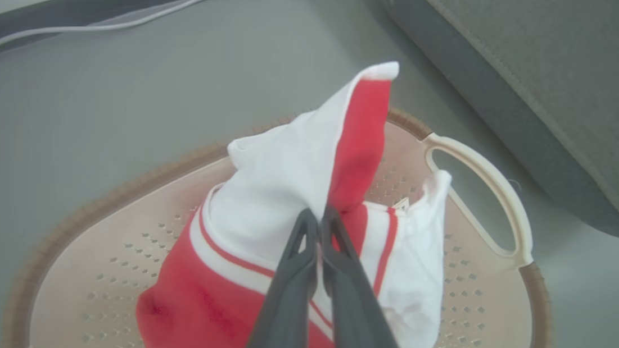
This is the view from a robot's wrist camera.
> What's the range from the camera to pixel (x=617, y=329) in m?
0.331 meters
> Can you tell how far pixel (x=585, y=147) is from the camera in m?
0.243 meters
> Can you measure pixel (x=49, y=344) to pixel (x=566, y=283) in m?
0.573 meters
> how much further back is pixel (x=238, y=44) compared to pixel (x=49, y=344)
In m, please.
0.295 meters
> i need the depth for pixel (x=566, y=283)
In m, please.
0.352 meters
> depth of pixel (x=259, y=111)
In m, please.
0.403 meters
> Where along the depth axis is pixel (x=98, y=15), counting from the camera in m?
0.426 meters
